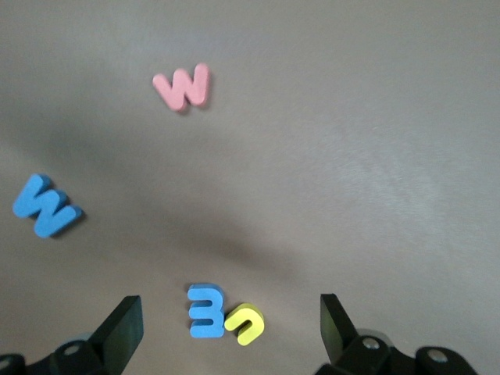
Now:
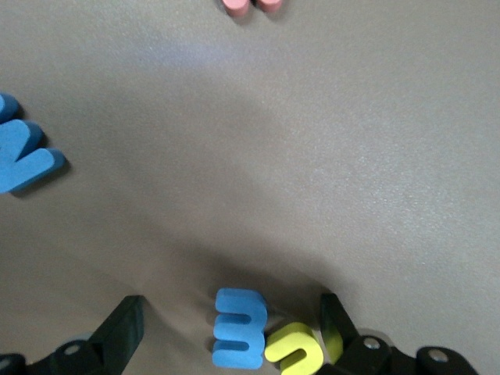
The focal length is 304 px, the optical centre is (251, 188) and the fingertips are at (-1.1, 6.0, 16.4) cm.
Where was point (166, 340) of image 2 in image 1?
[158, 324]
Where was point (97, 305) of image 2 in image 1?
[103, 305]
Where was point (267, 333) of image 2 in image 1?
[227, 312]
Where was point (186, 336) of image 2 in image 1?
[172, 319]
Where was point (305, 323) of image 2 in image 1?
[251, 303]
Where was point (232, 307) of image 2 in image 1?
[199, 296]
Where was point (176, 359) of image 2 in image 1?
[167, 336]
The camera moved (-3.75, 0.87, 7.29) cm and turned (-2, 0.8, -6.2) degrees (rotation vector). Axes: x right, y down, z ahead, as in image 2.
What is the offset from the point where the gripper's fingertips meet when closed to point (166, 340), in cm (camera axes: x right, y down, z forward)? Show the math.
Same point in image 1: (158, 324)
Lens distortion: small
With the camera's turn undone = (158, 324) rotated by (2, -0.8, 6.2) degrees = (141, 301)
Disparity in y = 301 - 340 = -39 px
Pixels from centre = 301 - 188 = 113 px
Depth = (focal length * move down - pixels from centre * move ahead) / disparity = (304 * 0.87 - 113 * 7.29) / (-39) = (264.48 - 823.77) / (-39) = -559.29 / (-39) = 14.3 cm
Right of the camera = (x - centre x) * depth / focal length = (166 - 251) * 14.3 / 304 = -4.0 cm
Down from the camera = (y - centre y) * depth / focal length = (340 - 188) * 14.3 / 304 = 7.1 cm
From the fingertips = (right, down, depth) - fingertips = (-4.0, 7.1, 14.3) - (-1.1, 6.0, 16.4) = (-2.9, 1.1, -2.1) cm
Between the fingers? maybe
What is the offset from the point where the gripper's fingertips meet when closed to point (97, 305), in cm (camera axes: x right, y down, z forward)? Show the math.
Same point in image 1: (103, 305)
Lens distortion: small
With the camera's turn undone = (103, 305) rotated by (2, -0.8, 6.2) degrees = (88, 277)
Disparity in y = 277 - 305 = -28 px
Pixels from centre = 277 - 188 = 89 px
Depth = (focal length * move down - pixels from centre * move ahead) / disparity = (304 * 0.87 - 89 * 7.29) / (-28) = (264.48 - 648.81) / (-28) = -384.33 / (-28) = 13.7 cm
Right of the camera = (x - centre x) * depth / focal length = (97 - 251) * 13.7 / 304 = -6.9 cm
Down from the camera = (y - centre y) * depth / focal length = (305 - 188) * 13.7 / 304 = 5.3 cm
From the fingertips = (right, down, depth) - fingertips = (-6.9, 5.3, 13.7) - (-1.1, 6.0, 16.4) = (-5.8, -0.7, -2.7) cm
Between the fingers? no
